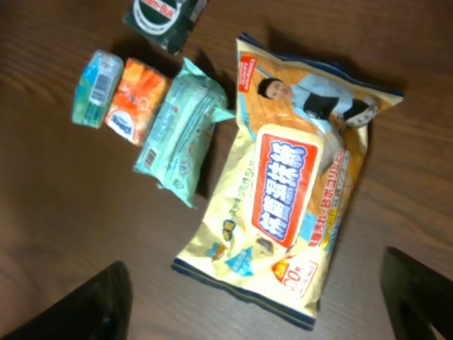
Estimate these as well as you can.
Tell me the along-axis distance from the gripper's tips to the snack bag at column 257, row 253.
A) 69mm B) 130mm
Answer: B
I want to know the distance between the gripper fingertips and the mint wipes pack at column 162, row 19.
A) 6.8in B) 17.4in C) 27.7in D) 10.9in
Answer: D
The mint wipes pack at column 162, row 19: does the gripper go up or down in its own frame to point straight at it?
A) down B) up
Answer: B
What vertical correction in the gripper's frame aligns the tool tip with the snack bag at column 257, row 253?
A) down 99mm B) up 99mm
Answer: A
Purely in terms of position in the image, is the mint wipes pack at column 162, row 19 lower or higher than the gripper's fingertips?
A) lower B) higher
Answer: B
